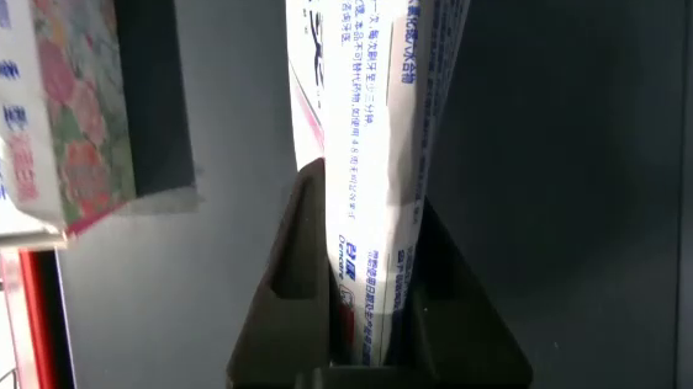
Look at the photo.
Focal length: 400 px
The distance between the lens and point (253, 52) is 0.161 meters.
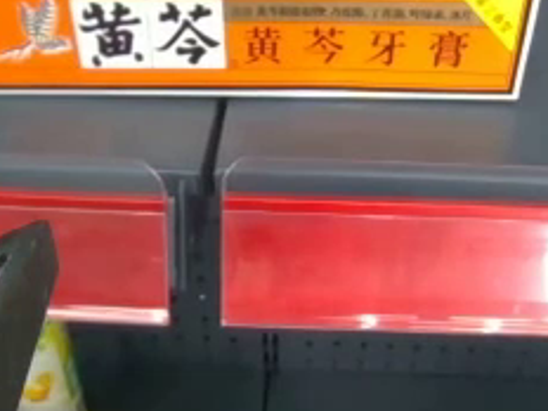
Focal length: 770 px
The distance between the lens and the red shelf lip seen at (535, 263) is 0.237 meters.
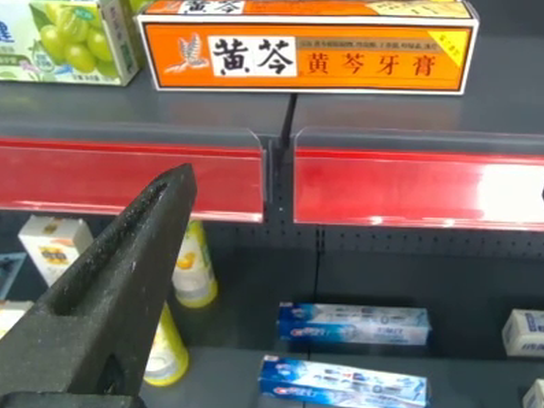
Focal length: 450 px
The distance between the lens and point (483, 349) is 0.586 meters.
